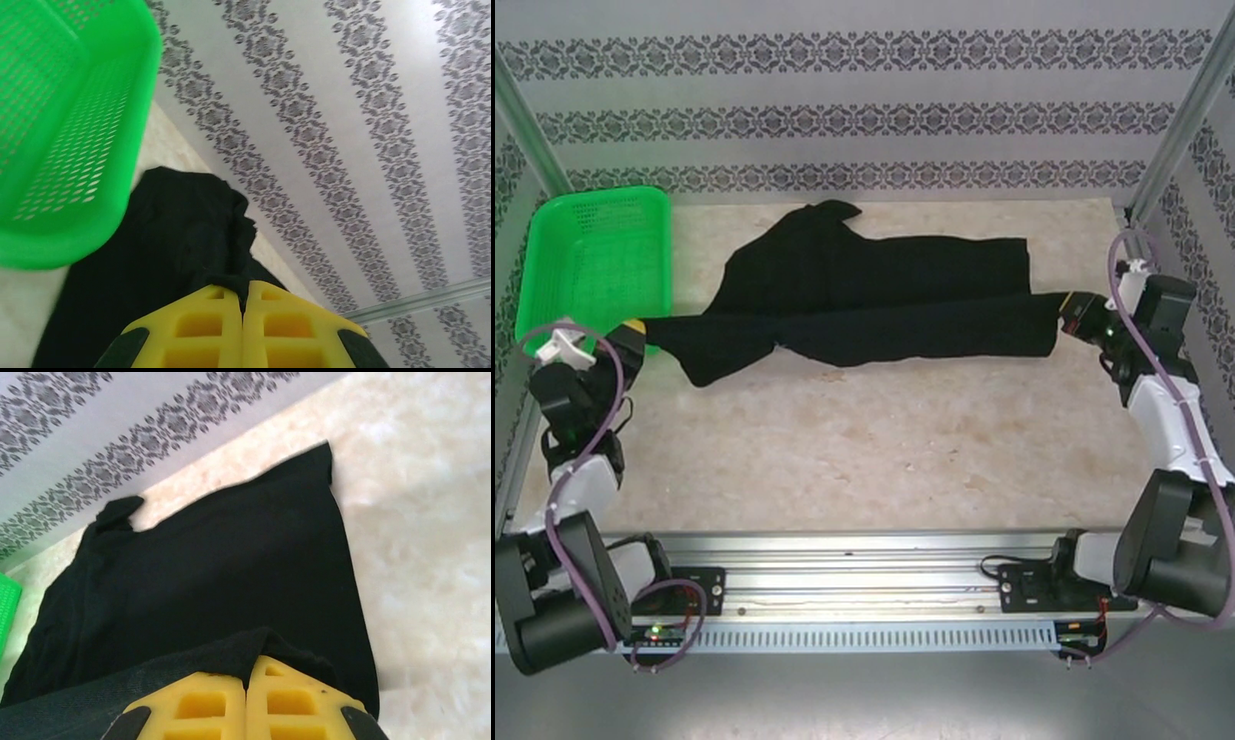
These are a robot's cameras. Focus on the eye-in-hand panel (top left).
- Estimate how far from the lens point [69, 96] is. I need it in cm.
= 32.9
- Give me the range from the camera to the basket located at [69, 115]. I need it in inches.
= 11.9
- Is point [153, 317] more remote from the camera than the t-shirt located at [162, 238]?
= no
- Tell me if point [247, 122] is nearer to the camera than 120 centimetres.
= yes
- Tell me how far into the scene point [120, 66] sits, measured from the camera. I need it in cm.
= 34.3
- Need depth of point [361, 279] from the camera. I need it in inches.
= 34.0
